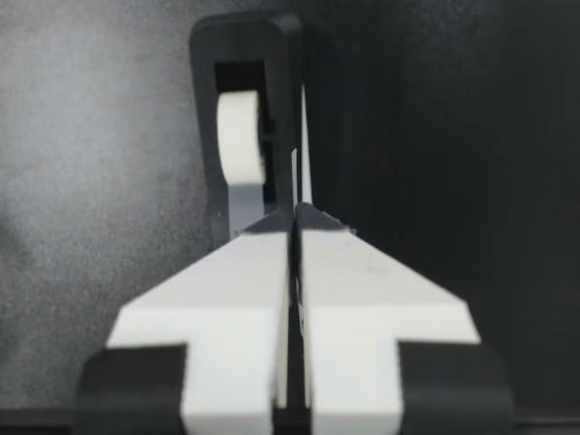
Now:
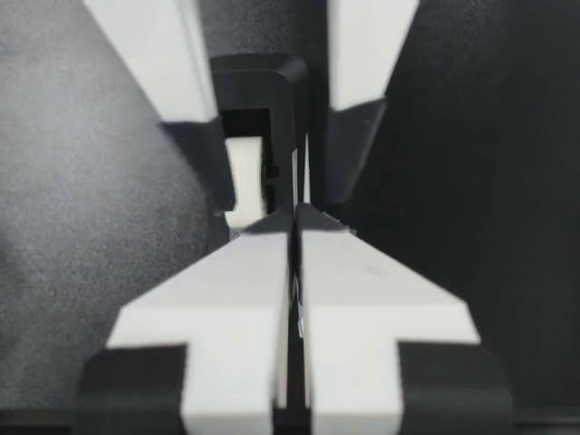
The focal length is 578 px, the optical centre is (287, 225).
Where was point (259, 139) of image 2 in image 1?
[254, 93]
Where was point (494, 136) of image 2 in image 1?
[494, 87]
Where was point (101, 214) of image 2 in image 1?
[102, 183]
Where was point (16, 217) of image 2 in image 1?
[18, 190]
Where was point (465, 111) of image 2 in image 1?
[463, 63]
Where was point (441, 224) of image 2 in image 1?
[444, 179]
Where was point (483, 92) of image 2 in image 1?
[481, 43]
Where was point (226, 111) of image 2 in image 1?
[218, 64]
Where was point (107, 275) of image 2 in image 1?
[109, 244]
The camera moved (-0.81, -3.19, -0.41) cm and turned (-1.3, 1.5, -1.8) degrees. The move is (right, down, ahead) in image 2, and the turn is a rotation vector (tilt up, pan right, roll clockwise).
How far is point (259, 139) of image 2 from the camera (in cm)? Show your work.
Same point in image 1: (254, 93)
Lens distortion: small
Without the rotation = (254, 93) rotated by (1.3, -1.5, 1.8) degrees = (243, 78)
Disparity in y = 78 - 139 = -61 px
Pixels from centre = 78 - 225 = -147 px
Depth = (focal length * move down - pixels from centre * move ahead) / disparity = (578 * (-3.19) - (-147) * (-0.41)) / (-61) = (-1843.82 - 60.27) / (-61) = -1904.09 / (-61) = 31.2 cm
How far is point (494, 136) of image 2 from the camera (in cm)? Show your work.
Same point in image 1: (494, 87)
Lens distortion: small
Without the rotation = (494, 87) rotated by (1.3, -1.5, 1.8) degrees = (483, 81)
Disparity in y = 81 - 136 = -55 px
Pixels from centre = 81 - 225 = -144 px
Depth = (focal length * move down - pixels from centre * move ahead) / disparity = (578 * (-3.19) - (-144) * (-0.41)) / (-55) = (-1843.82 - 59.04) / (-55) = -1902.86 / (-55) = 34.6 cm
